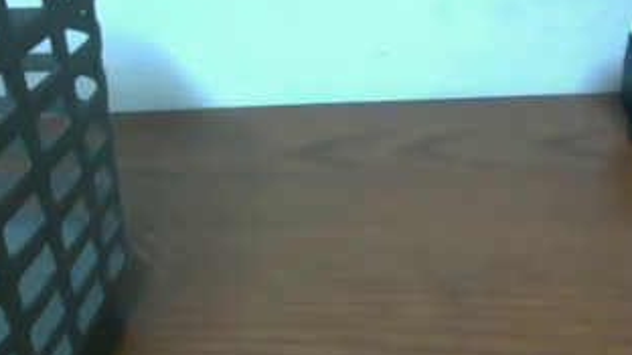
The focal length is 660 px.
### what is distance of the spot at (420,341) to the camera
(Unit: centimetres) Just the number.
33.9

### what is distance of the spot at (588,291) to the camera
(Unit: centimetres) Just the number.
36.4

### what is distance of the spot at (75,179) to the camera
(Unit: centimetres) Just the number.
28.5

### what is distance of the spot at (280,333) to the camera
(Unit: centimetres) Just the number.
35.5

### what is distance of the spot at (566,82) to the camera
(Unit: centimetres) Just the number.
60.5

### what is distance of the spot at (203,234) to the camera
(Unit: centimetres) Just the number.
44.7

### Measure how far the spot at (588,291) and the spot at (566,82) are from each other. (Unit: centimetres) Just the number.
29.7

